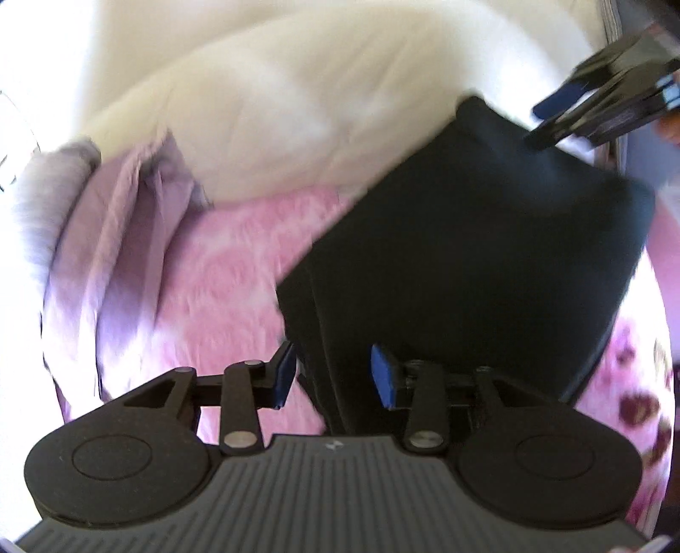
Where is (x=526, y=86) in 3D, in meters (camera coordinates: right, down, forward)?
(0.276, -0.272, 0.342)

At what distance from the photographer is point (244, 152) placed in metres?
0.537

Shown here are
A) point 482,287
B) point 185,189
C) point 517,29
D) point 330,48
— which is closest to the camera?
point 482,287

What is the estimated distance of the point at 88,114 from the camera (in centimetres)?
56.8

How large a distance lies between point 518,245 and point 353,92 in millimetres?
351

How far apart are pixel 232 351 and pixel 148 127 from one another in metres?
0.509

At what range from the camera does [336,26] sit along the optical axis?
0.390 metres

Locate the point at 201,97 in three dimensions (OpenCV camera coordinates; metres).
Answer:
(-0.256, -0.331, 0.493)

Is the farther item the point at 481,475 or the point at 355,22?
the point at 355,22

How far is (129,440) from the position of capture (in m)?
0.051

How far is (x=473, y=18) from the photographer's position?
0.315 m

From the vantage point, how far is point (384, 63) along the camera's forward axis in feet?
1.271

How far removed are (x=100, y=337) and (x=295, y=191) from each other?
1.301 ft

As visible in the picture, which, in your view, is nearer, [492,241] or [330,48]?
[492,241]

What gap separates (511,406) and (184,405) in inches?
3.53

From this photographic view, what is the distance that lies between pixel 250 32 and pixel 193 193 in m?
0.355

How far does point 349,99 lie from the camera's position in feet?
1.419

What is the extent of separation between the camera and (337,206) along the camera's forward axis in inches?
19.37

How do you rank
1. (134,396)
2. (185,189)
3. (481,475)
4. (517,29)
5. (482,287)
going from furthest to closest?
(185,189) → (517,29) → (482,287) → (134,396) → (481,475)

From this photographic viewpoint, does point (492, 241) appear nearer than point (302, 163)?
Yes

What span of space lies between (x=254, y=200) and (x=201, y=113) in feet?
0.674

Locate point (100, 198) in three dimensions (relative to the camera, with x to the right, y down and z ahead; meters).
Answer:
(-0.372, -0.116, 0.386)

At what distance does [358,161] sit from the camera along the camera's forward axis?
47.8cm
